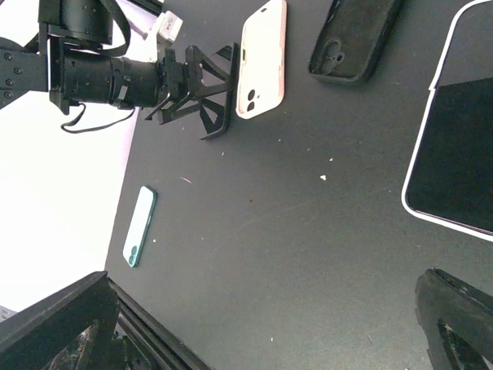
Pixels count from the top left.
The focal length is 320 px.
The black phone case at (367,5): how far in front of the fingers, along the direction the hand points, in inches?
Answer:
10.4 inches.
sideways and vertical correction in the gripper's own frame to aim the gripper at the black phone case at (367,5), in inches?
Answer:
Right by 3.7 inches, up by 3.4 inches.
